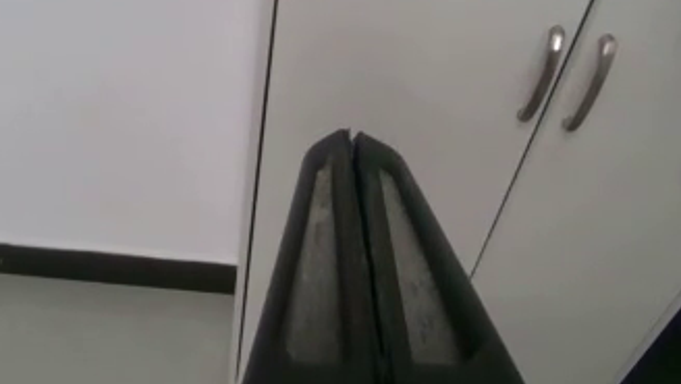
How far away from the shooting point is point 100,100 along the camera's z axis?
3.304 ft

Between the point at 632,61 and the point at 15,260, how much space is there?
1.071 meters

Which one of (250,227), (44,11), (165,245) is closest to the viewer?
(250,227)

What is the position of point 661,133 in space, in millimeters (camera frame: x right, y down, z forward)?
(324, -60, 713)

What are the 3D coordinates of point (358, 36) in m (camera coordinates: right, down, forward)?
(0.014, -0.137, 0.600)

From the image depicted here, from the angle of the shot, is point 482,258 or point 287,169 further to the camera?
point 482,258

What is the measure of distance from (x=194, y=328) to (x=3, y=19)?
0.623 metres

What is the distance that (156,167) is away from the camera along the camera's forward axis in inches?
43.22

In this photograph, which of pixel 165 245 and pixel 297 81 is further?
pixel 165 245

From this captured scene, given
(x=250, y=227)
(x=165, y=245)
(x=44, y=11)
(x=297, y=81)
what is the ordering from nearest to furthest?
1. (x=297, y=81)
2. (x=250, y=227)
3. (x=44, y=11)
4. (x=165, y=245)

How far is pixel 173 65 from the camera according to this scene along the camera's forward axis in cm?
97.2

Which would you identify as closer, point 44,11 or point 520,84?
point 520,84

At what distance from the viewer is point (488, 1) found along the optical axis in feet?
1.942

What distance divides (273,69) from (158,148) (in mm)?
520

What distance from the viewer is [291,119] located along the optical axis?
0.653 meters

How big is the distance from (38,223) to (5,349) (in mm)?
226

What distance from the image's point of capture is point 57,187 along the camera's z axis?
1117 mm

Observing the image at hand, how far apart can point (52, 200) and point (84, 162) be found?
0.110 meters

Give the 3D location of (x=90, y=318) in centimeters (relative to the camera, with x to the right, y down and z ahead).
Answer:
(-45.9, 23.0, 121.4)

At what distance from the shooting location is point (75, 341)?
118.0 cm

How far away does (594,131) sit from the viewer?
0.705 metres

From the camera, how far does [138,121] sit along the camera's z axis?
3.399 feet

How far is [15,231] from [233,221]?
1.288ft
